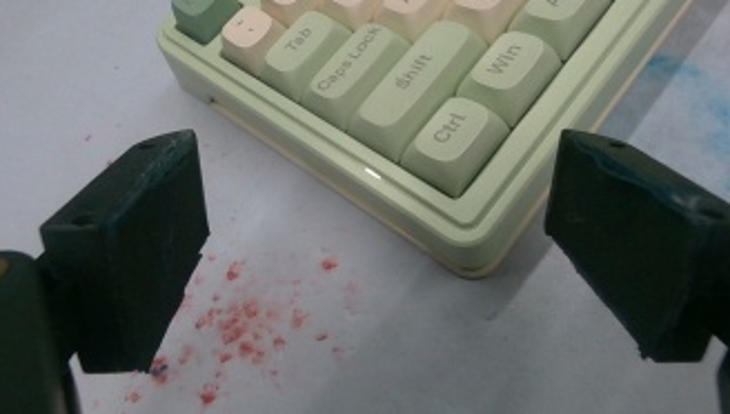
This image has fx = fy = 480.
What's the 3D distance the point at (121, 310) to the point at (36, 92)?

21.5 cm

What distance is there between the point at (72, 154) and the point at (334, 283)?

14.0 cm

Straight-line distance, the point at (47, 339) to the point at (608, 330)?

11.2 cm

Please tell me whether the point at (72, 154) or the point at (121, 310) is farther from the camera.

the point at (72, 154)

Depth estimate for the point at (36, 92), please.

23.2 cm

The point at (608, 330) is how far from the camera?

11.5 cm

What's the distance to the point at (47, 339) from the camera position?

5.9 cm

